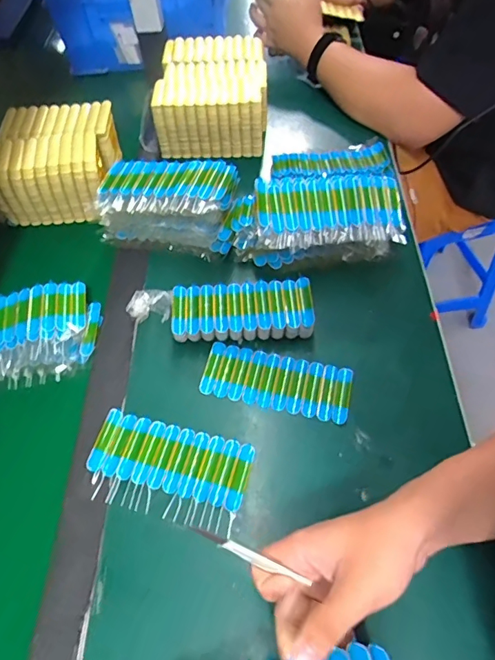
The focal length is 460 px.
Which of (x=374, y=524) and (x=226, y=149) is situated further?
(x=226, y=149)

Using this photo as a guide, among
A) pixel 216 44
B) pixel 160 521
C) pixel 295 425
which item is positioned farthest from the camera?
pixel 216 44

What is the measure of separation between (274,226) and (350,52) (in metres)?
0.382

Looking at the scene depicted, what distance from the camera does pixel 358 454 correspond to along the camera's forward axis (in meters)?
0.452

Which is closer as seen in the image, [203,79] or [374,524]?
[374,524]

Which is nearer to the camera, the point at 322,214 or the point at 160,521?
the point at 160,521

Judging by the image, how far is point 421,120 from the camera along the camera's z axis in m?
0.689

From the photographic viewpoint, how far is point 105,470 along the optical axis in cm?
44.4

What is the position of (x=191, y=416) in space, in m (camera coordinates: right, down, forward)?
(-0.058, 0.089, 0.476)

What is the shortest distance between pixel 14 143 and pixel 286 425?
50.9cm

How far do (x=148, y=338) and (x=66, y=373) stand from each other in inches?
3.78

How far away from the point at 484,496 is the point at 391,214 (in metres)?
0.316

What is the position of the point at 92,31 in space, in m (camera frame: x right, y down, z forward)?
(-0.273, -0.525, 0.784)

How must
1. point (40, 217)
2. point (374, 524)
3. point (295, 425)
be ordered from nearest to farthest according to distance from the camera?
1. point (374, 524)
2. point (295, 425)
3. point (40, 217)

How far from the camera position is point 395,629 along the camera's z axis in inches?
15.11

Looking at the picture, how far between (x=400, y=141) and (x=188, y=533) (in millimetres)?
665

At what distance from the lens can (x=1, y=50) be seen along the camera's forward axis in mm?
984

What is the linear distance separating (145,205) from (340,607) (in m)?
0.450

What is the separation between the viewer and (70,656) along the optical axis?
1.220ft

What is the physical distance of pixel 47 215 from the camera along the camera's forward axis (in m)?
0.630

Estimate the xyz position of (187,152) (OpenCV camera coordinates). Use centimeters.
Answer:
(-9.1, -27.3, 69.3)

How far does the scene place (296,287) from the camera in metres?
0.522

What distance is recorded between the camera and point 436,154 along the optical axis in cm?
79.5
